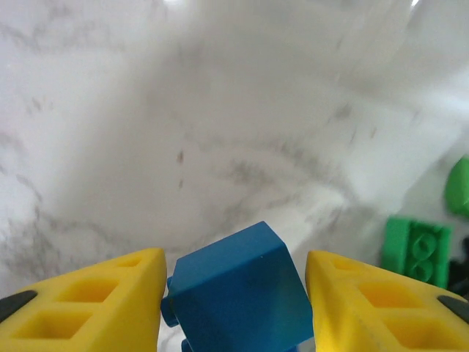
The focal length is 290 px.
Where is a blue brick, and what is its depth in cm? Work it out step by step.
Pixel: (237, 298)
Edge pixels: (182, 327), (298, 275)
Size in the image = √((298 - 182)² + (327 - 275)²) = 127 px
Actual size ≈ 3.8 cm
Depth = focal length · actual size / size in the image = 290 · 3.8 / 127 = 8.7 cm
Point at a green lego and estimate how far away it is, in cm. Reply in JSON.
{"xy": [415, 248], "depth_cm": 17.6}
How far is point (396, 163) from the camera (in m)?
0.203
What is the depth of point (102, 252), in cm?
17.2
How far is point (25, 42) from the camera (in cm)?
17.7
